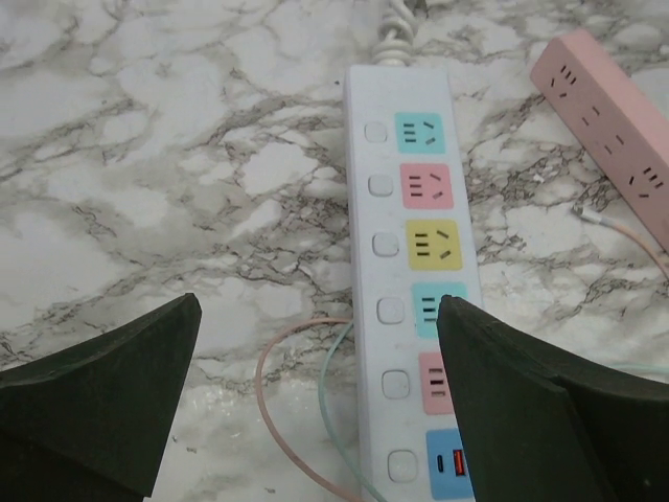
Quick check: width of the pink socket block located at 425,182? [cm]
3 centimeters
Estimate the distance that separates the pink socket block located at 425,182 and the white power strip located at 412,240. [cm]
4 centimeters
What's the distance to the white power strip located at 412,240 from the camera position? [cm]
26 centimeters
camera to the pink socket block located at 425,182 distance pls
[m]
0.27 meters
